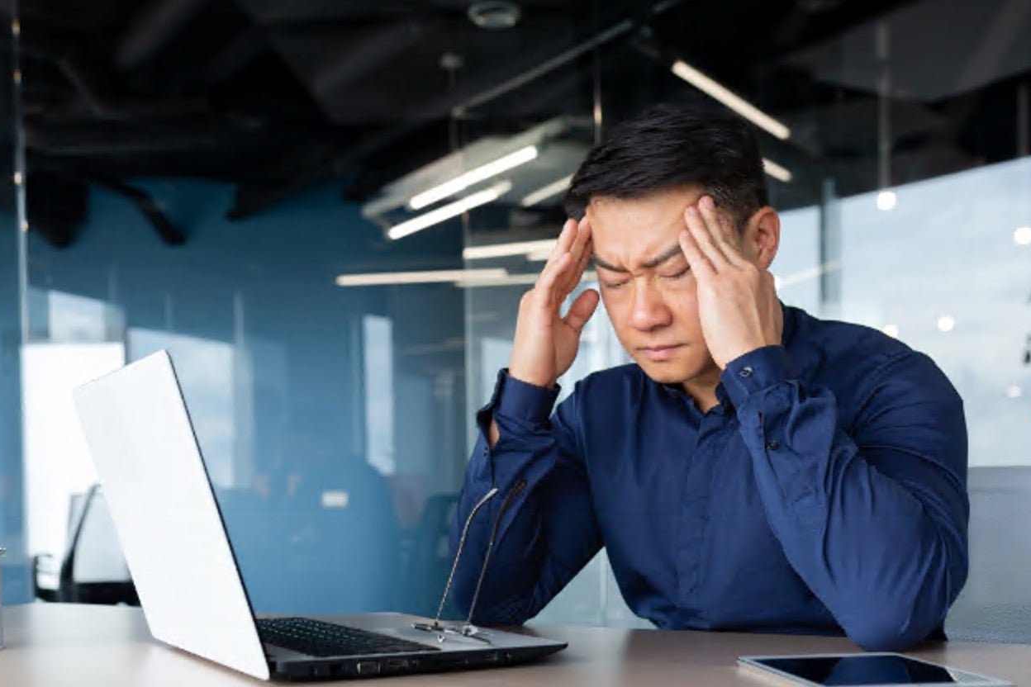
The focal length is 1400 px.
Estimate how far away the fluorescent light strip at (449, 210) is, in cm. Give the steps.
Opposite edges: (385, 237), (512, 185)
Physical span ≈ 42.7 cm
Span in the image = √((512 - 385)² + (237 - 185)²) = 137 px
Depth = focal length × physical span / span in the image = 1400 × 42.7 / 137 = 436.4 cm
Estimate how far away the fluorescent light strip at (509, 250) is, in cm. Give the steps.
Opposite edges: (462, 253), (552, 248)
Physical span ≈ 28.0 cm
Span in the image = √((552 - 462)² + (253 - 248)²) = 90 px
Depth = focal length × physical span / span in the image = 1400 × 28.0 / 90 = 435.6 cm
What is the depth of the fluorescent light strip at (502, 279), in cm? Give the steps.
Opposite edges: (457, 281), (537, 279)
Physical span ≈ 24.7 cm
Span in the image = √((537 - 457)² + (281 - 279)²) = 80 px
Depth = focal length × physical span / span in the image = 1400 × 24.7 / 80 = 432.2 cm
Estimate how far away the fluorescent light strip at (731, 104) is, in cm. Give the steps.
Opposite edges: (672, 63), (790, 137)
Physical span ≈ 43.5 cm
Span in the image = √((790 - 672)² + (137 - 63)²) = 139 px
Depth = focal length × physical span / span in the image = 1400 × 43.5 / 139 = 438.1 cm
